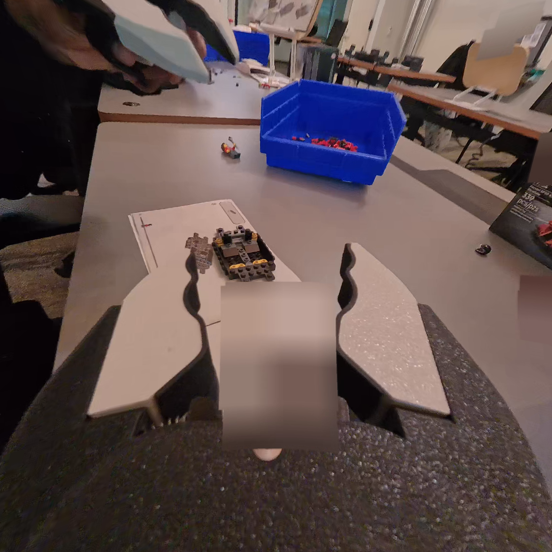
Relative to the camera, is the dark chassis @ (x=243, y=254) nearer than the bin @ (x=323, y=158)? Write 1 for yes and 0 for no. 1
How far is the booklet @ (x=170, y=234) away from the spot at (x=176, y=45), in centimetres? 17.9 cm.
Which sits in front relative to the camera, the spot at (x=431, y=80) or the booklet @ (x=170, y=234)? The booklet @ (x=170, y=234).
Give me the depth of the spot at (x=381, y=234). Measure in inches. 13.8 in.
